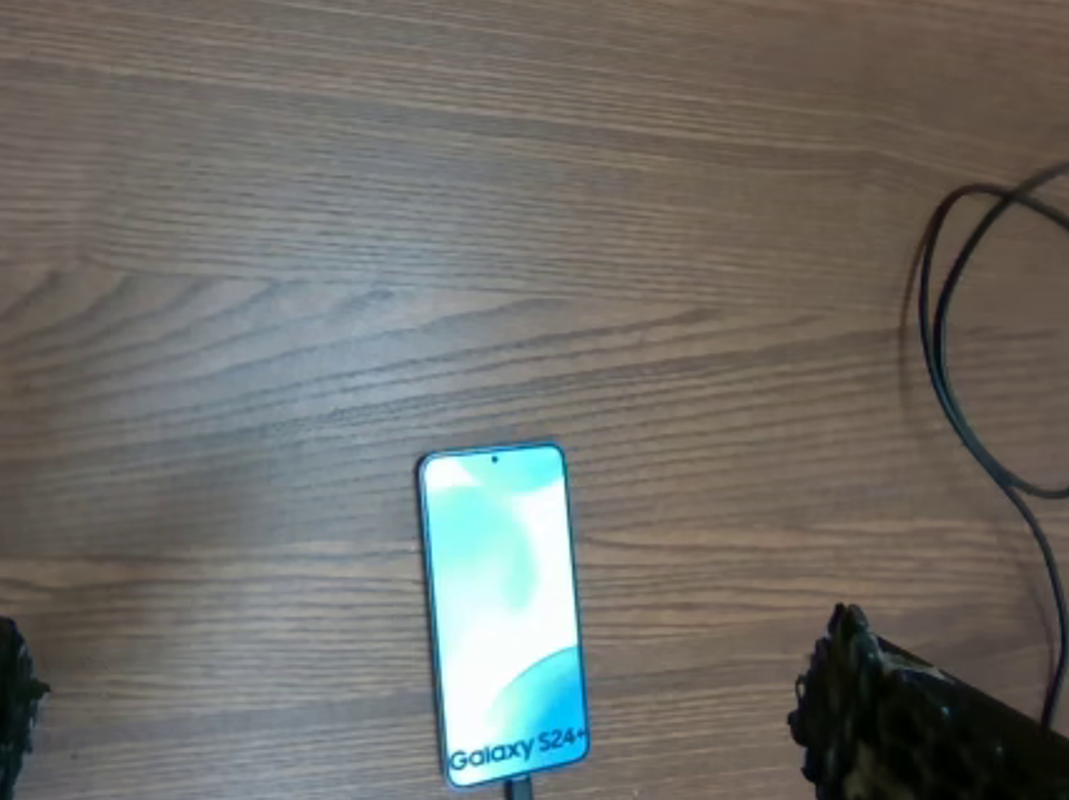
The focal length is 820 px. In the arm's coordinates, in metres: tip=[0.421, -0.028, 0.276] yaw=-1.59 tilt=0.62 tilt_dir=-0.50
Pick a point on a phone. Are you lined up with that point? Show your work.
Phone: at (495, 497)
Going straight down, the gripper lands at: (226, 501)
Offset right in the picture ~ 0.126 m
Offset up in the picture ~ 0.001 m
Picture right, in the arm's axes = (cos(yaw), sin(yaw)) = (cos(-1.59), sin(-1.59)) = (-0.019, -1.000)
Picture up, in the arm's axes = (-sin(yaw), cos(yaw)) = (1.000, -0.019)
Move = offset right * picture right + offset up * picture up = 0.126 * (-0.019, -1.000) + 0.001 * (1.000, -0.019) = (-0.001, -0.126) m
Goal = tip + move = (0.421, -0.028) + (-0.001, -0.126) = (0.420, -0.154) m
Distance to move = sqrt((-0.001)**2 + (-0.126)**2) = 0.126 m
Lined up (within 0.02 m)? 0.126 >= 0.02, so no
